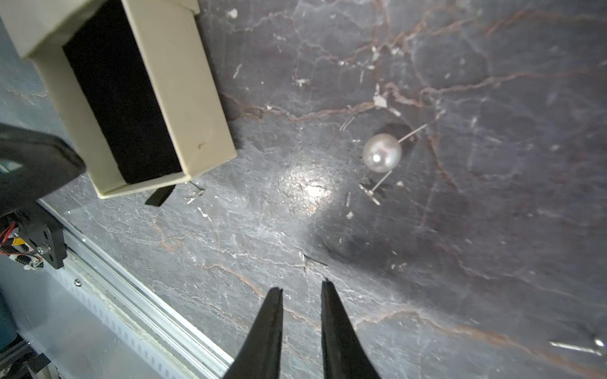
- Vertical gripper aim correction toward the beige box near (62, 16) (wrist cam): Up.
- required lateral move for the beige box: Left.
- the beige box depth along approach from the jaw tips: 4.9cm.
